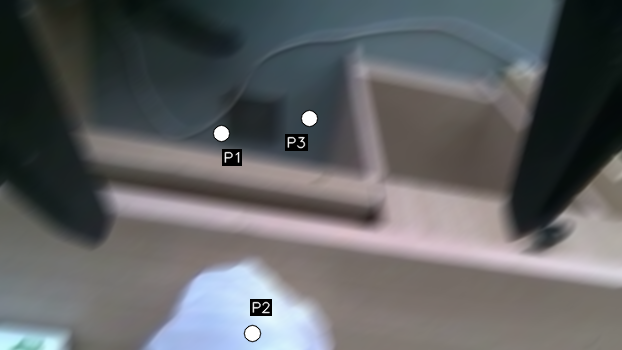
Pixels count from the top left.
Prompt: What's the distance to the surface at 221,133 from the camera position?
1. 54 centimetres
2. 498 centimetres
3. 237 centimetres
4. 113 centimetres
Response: 4

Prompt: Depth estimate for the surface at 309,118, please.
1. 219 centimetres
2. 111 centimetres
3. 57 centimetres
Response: 2

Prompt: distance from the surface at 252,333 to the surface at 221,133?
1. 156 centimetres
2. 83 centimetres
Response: 2

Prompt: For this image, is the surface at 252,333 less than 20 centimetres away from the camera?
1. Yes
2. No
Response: 2

